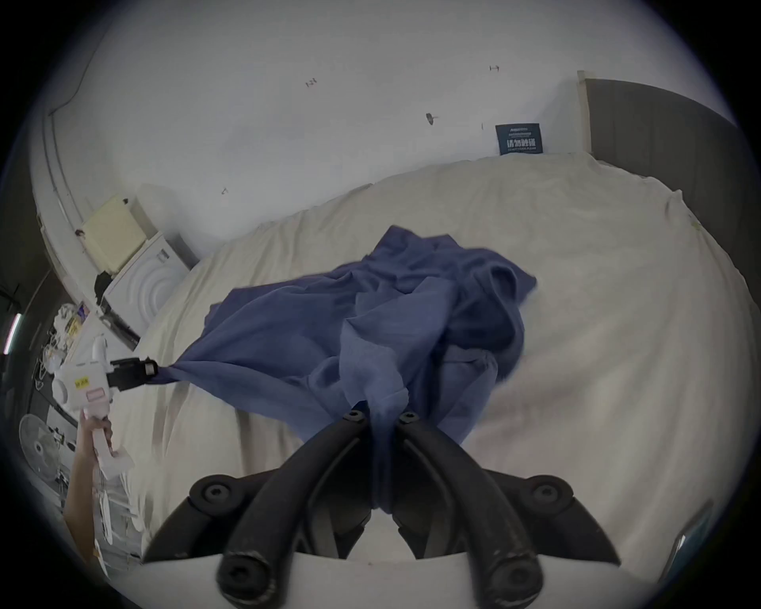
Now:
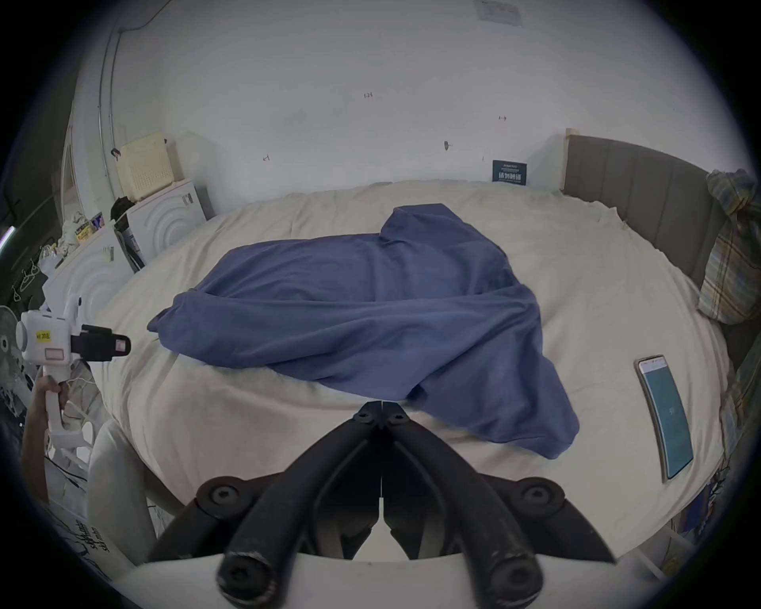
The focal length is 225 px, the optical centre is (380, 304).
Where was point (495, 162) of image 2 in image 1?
[498, 128]
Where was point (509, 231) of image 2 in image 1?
[571, 292]
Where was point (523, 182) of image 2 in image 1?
[540, 149]
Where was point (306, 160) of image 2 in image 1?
[266, 181]
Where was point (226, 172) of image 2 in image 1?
[193, 215]
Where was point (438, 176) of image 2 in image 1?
[429, 161]
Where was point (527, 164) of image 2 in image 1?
[539, 123]
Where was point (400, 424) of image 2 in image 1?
on the gripper
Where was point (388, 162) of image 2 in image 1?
[362, 159]
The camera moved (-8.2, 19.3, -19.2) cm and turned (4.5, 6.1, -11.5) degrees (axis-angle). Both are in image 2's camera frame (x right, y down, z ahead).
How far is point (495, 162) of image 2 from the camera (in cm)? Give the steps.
In image 1: (498, 128)
Lens distortion: too large to triangulate
Estimated depth ≈ 83.2 cm
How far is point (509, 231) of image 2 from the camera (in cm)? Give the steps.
In image 1: (571, 292)
Lens distortion: too large to triangulate
Estimated depth ≈ 40.2 cm
